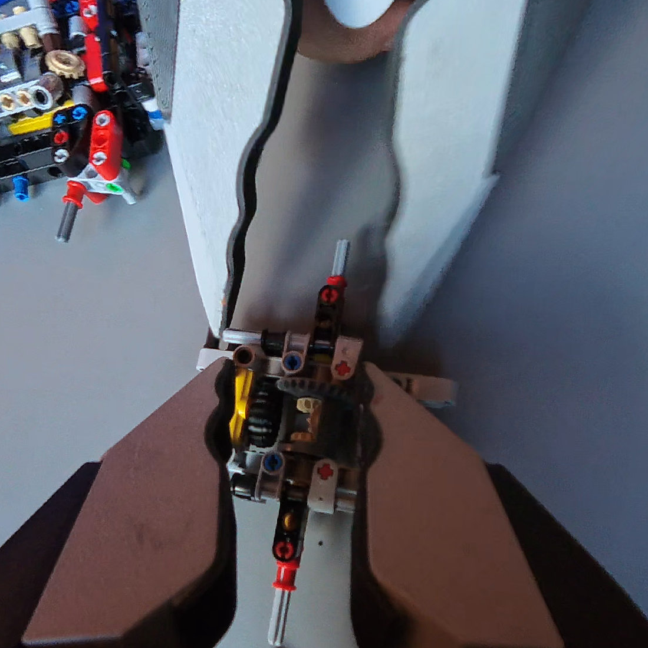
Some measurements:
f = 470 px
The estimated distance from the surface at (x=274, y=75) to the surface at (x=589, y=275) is 12.6 cm.
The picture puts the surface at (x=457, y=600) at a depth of 6.3 cm.
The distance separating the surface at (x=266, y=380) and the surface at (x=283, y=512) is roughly 4.4 cm.
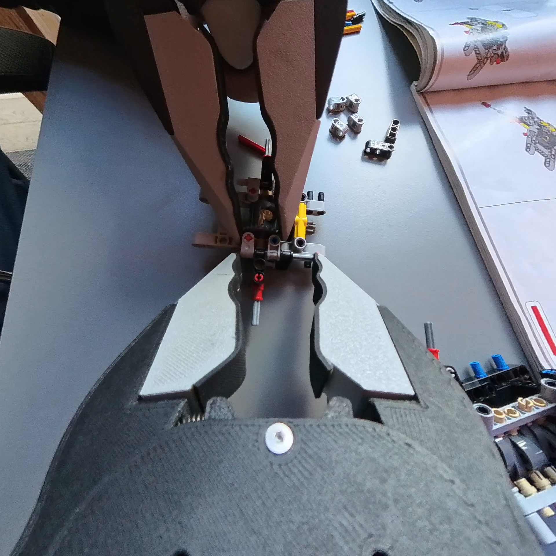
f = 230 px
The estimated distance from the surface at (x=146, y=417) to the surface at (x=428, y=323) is 14.8 cm.
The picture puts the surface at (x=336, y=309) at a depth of 9.1 cm.
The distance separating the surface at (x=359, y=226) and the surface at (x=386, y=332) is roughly 11.4 cm.
